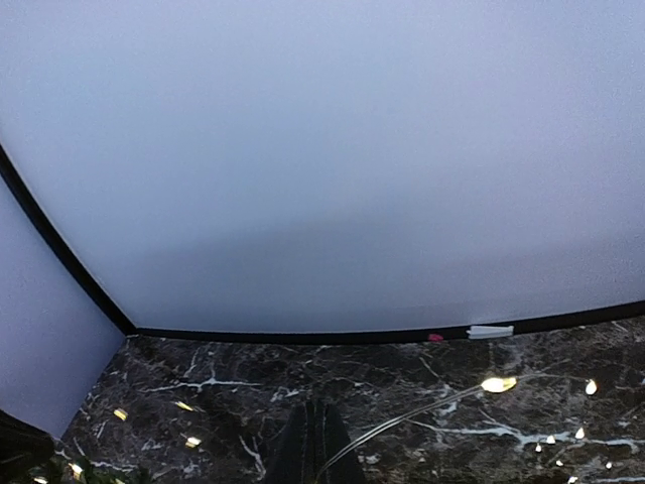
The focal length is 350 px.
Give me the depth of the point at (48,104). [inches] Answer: ~16.7 inches
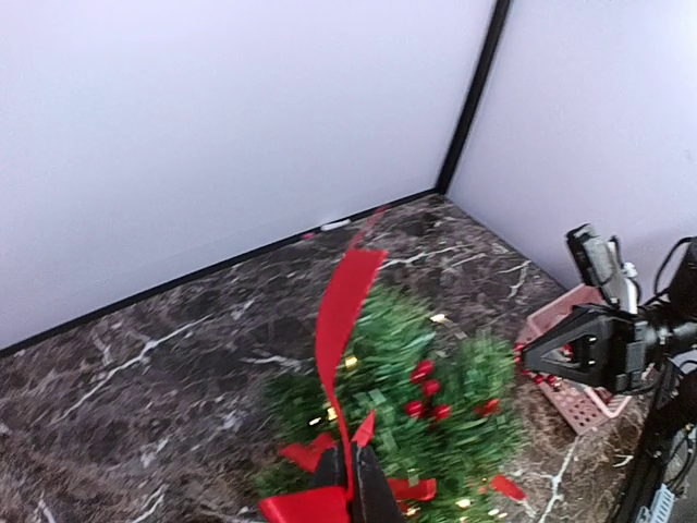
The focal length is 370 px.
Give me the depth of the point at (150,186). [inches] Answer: ~18.2 inches
